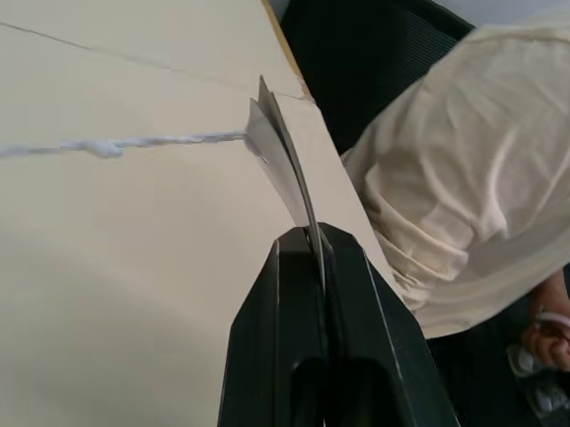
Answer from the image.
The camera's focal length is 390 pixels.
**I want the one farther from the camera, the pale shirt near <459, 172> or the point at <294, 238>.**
the pale shirt near <459, 172>

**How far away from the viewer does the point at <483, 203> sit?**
approx. 0.415 metres

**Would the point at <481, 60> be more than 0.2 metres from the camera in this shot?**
yes

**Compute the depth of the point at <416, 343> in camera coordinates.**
approx. 0.063 metres

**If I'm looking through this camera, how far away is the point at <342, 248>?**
approx. 0.077 metres

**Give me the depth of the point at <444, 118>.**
approx. 0.433 metres

